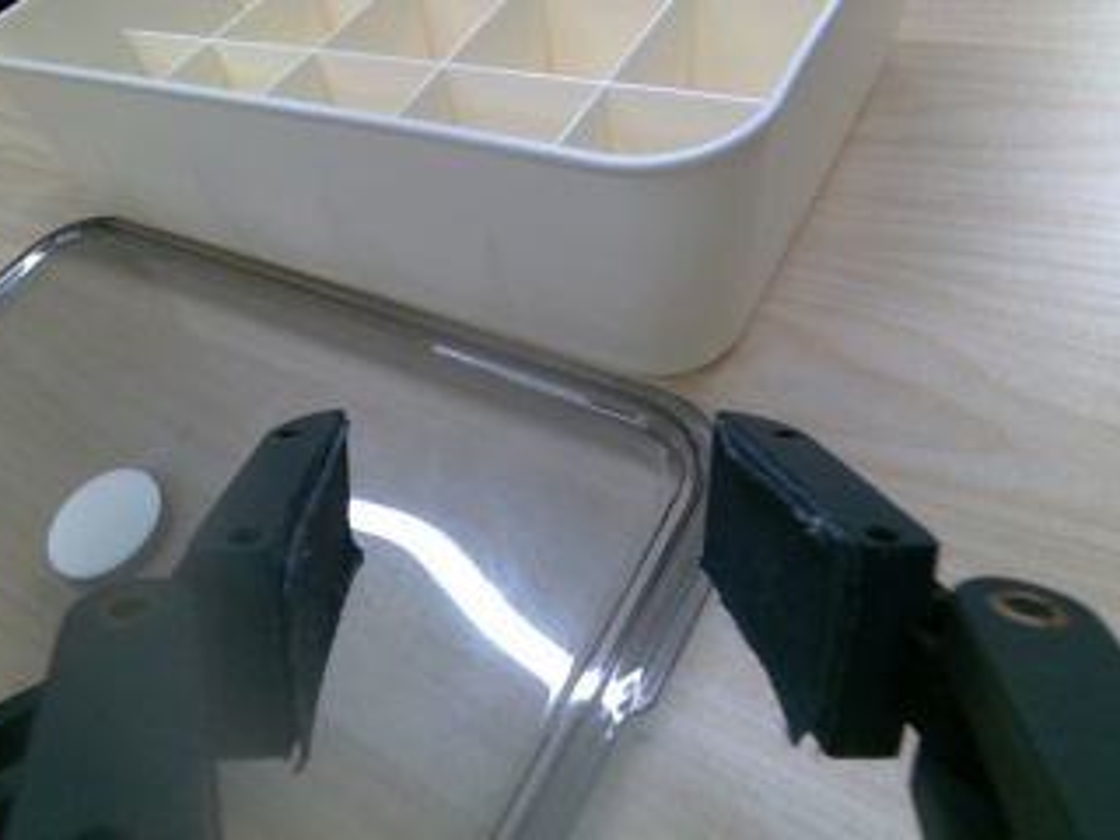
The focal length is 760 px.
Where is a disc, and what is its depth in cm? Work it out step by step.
Position in the image: (106, 523)
Opposite edges: (45, 554), (164, 495)
Size in the image = √((164 - 45)² + (554 - 495)²) = 133 px
Physical size ≈ 3.7 cm
Distance from the camera = focal length × physical size / size in the image = 760 × 3.7 / 133 = 21.1 cm
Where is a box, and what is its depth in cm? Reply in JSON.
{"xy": [425, 229], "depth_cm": 20.2}
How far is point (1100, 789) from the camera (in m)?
0.049
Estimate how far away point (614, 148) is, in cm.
22.6
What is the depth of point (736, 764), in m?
0.149
